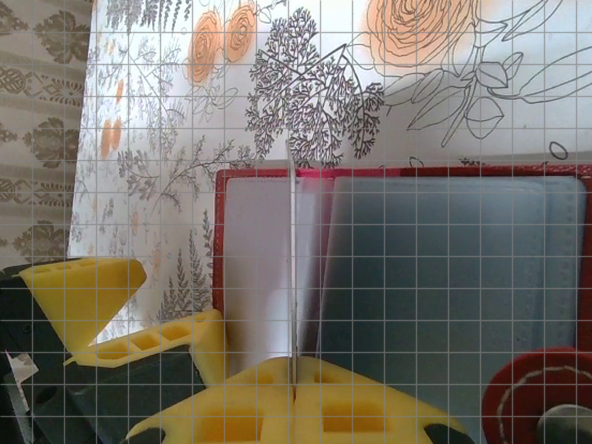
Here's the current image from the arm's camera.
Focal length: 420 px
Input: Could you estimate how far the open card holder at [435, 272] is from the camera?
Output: Roughly 0.091m.
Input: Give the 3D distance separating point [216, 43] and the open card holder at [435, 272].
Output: Roughly 0.179m.
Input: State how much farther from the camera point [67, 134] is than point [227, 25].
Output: Roughly 0.365m.
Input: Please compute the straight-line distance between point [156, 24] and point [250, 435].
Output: Roughly 0.304m.
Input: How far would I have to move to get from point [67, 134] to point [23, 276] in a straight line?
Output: Roughly 0.429m.
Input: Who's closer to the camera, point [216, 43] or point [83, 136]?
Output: Point [216, 43].
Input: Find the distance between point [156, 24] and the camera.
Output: Roughly 0.298m.
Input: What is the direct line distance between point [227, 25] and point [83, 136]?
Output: Roughly 0.364m.
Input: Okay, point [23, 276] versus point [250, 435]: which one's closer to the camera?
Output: Point [250, 435].
